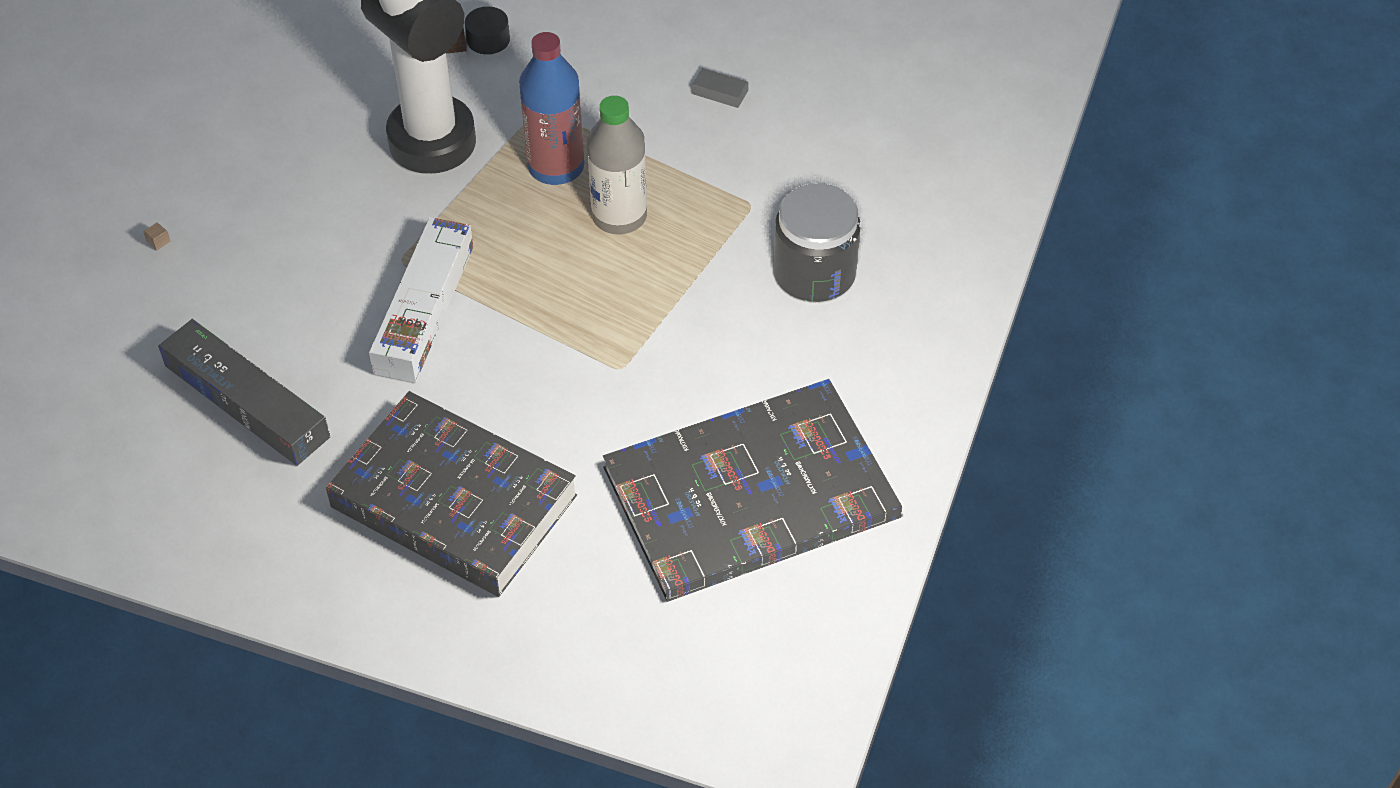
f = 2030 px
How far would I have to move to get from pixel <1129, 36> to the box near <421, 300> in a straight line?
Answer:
approximately 5.4 ft
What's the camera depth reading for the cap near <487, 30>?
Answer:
approximately 7.7 ft
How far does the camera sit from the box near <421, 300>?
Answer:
approximately 6.9 ft
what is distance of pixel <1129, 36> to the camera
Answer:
approximately 10.8 ft
